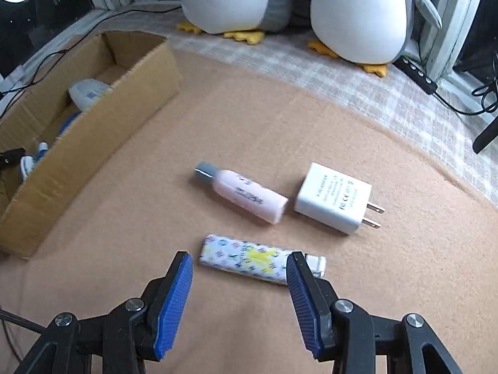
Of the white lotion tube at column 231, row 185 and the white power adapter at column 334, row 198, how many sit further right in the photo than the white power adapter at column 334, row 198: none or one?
None
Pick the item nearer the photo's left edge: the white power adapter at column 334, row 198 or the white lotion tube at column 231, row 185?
The white lotion tube
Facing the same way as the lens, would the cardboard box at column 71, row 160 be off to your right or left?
Left
